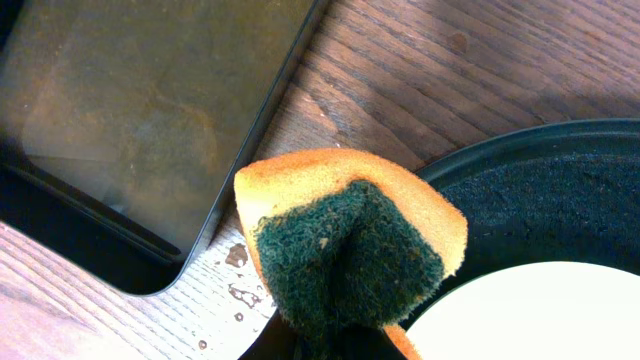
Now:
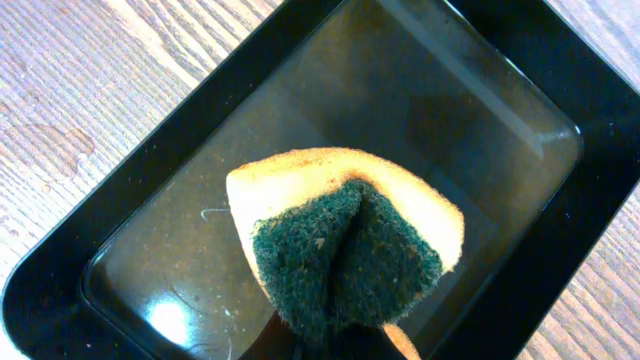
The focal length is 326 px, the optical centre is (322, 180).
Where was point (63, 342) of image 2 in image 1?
out of view
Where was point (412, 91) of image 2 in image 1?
out of view
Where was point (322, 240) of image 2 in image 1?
moved
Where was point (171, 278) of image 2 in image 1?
[34, 123]
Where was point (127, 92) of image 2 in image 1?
out of view
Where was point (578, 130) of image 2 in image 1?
out of view
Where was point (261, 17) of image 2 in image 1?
out of view
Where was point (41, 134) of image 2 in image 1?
out of view
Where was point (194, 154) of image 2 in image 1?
[22, 19]
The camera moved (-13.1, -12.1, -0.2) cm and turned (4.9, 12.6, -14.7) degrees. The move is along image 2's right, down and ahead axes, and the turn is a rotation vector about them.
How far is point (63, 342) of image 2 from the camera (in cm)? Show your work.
Same point in image 1: out of view, so can't triangulate
Estimated depth ≈ 13.3 cm
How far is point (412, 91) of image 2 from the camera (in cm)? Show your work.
Same point in image 1: out of view, so can't triangulate
Estimated depth ≈ 19.0 cm
